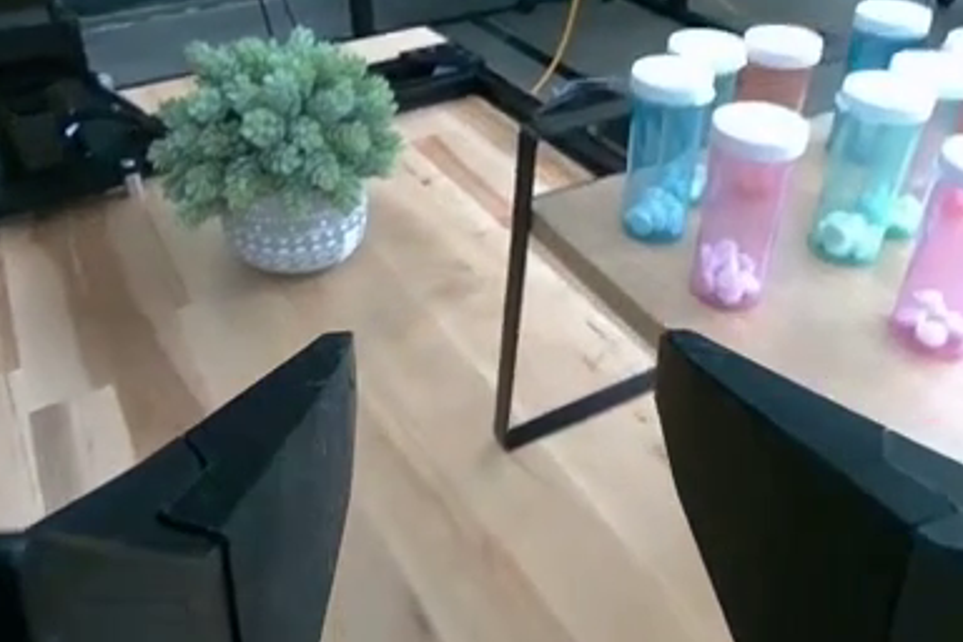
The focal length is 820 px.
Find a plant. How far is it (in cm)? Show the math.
Location: (284, 134)
Opposite edges: (169, 133), (394, 114)
Apparent size = √((394 - 169)² + (133 - 114)²) = 226 px
Physical size ≈ 13.1 cm
Distance from the camera = focal length · physical size / apparent size = 820 · 13.1 / 226 = 47.5 cm
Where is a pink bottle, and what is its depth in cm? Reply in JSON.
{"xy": [758, 131], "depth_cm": 22.9}
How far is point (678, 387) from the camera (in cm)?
9.7
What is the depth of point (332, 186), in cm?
45.6
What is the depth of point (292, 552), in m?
0.074
